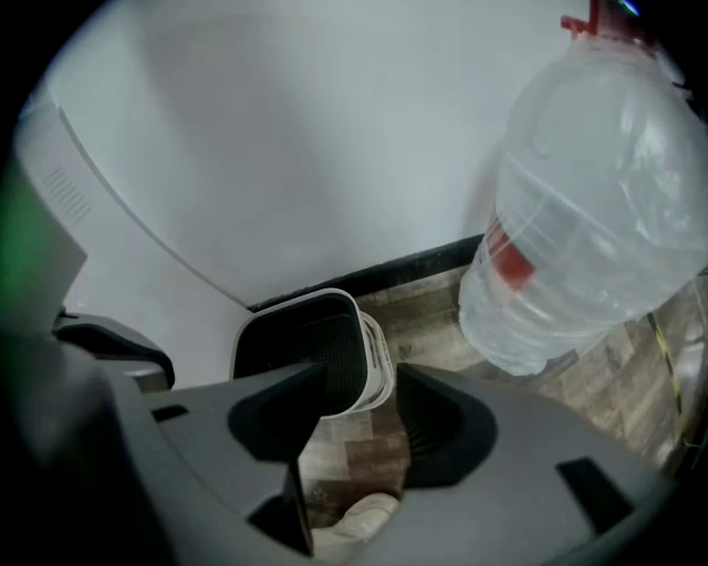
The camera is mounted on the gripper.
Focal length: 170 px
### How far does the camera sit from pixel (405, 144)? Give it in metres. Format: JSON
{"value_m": 0.188}

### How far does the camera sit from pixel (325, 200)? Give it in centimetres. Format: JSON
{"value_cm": 24.6}

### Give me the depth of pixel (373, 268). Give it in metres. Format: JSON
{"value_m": 0.386}

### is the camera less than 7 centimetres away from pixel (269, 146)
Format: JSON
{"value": false}

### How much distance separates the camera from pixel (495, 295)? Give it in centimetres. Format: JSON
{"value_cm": 20.5}

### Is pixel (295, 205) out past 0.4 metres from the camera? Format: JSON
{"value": false}

